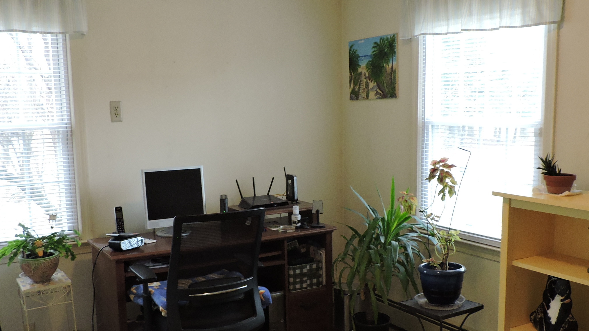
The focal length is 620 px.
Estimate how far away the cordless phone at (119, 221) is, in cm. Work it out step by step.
Edge pixels: (118, 205), (120, 233)
True size across the line of sight ≈ 16.0 cm
Size in pixels = √((120 - 118)² + (233 - 205)²) = 28 px
Distance from the camera = focal length · true size / size in pixels = 620 · 16.0 / 28 = 354.3 cm
